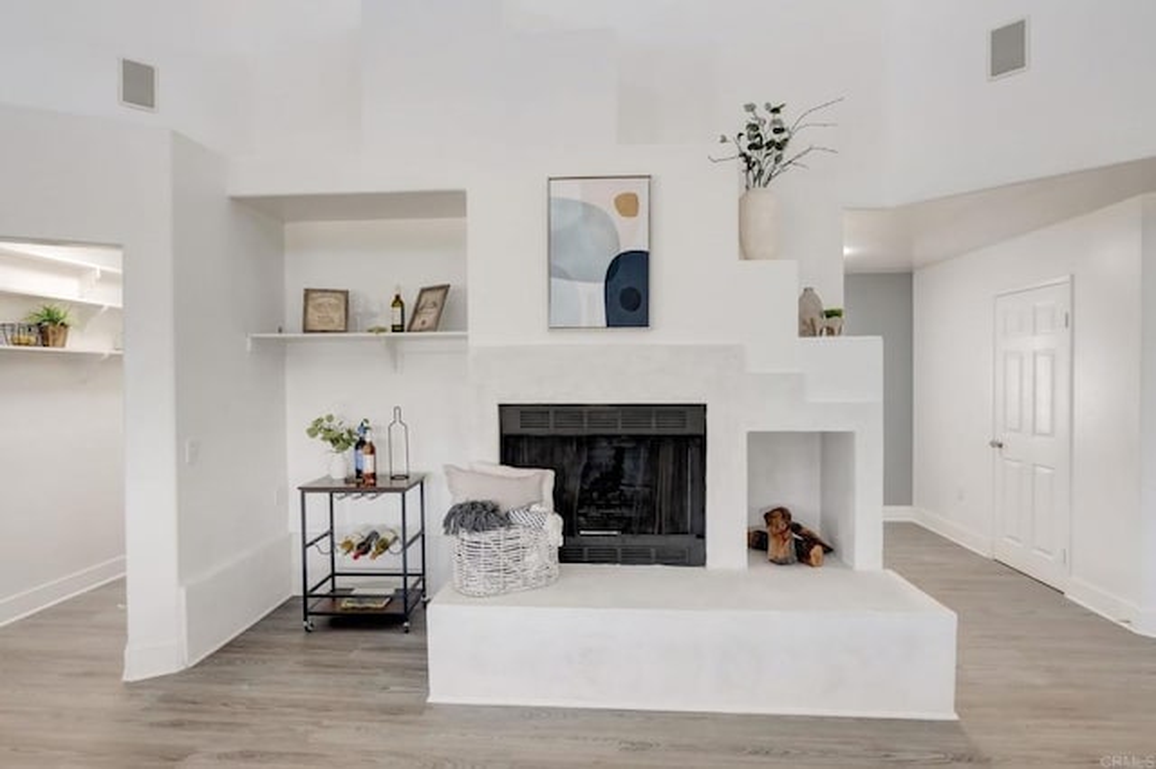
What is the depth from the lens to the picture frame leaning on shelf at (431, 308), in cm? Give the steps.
Opposite edges: (435, 285), (421, 332)
Real size across the view ~ 28.4 cm
Size in pixels = sqrt((435 - 421)**2 + (332 - 285)**2) = 49 px
Focal length ~ 630 px
Depth = focal length * real size / size in pixels = 630 * 28.4 / 49 = 365.1 cm
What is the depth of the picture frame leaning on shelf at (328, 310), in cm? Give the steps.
Opposite edges: (302, 310), (349, 310)
Real size across the view ~ 27.2 cm
Size in pixels = 349 - 302 = 47 px
Depth = focal length * real size / size in pixels = 630 * 27.2 / 47 = 364.6 cm
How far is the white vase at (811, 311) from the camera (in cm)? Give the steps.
Opposite edges: (810, 286), (812, 337)
Real size across the view ~ 26.2 cm
Size in pixels = sqrt((812 - 810)**2 + (337 - 286)**2) = 51 px
Depth = focal length * real size / size in pixels = 630 * 26.2 / 51 = 323.6 cm
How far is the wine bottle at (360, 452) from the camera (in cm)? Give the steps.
Opposite edges: (363, 419), (357, 483)
Real size across the view ~ 36.2 cm
Size in pixels = sqrt((363 - 357)**2 + (483 - 419)**2) = 64 px
Depth = focal length * real size / size in pixels = 630 * 36.2 / 64 = 356.3 cm
